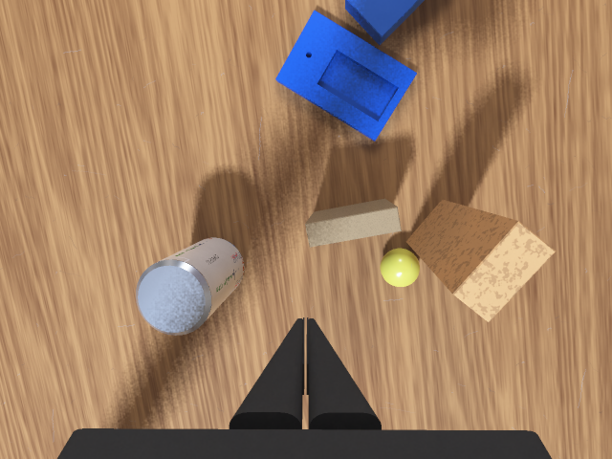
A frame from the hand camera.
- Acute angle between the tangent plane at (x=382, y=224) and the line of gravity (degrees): 90°
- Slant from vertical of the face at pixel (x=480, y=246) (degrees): 0°
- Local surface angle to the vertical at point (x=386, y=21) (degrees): 89°
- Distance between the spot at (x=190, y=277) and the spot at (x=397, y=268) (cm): 19.6 cm
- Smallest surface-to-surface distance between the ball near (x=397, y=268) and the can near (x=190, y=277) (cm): 14.8 cm
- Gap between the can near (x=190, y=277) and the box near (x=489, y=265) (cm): 17.8 cm
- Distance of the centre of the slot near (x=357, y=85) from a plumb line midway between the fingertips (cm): 15.4 cm
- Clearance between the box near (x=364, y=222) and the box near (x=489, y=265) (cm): 3.1 cm
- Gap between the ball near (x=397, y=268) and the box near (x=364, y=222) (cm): 3.1 cm
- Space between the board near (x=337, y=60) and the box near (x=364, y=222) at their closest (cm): 6.1 cm
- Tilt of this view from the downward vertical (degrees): 10°
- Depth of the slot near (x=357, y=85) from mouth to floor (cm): 0.9 cm
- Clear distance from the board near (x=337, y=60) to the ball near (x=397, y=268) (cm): 11.2 cm
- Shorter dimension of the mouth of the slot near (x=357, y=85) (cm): 3.8 cm
